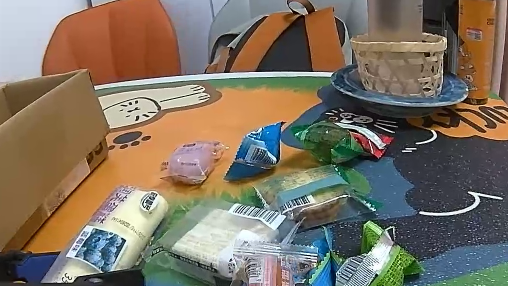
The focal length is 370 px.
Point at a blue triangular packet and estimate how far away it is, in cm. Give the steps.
Pixel: (254, 152)
Edges: (247, 178), (273, 123)
Apparent size = √((273 - 247)² + (178 - 123)²) = 61 px
Actual size ≈ 5.2 cm
Depth = focal length × actual size / apparent size = 370 × 5.2 / 61 = 31.5 cm
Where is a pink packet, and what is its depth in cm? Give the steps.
Pixel: (192, 160)
Edges: (163, 162), (215, 162)
Apparent size = 215 - 163 = 52 px
Actual size ≈ 4.6 cm
Depth = focal length × actual size / apparent size = 370 × 4.6 / 52 = 32.7 cm
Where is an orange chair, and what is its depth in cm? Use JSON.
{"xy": [112, 39], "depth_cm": 109.7}
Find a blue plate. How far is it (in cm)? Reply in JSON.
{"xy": [357, 90], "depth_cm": 38.4}
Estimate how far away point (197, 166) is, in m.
0.30
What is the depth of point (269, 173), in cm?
32.2
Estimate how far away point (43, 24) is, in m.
0.99
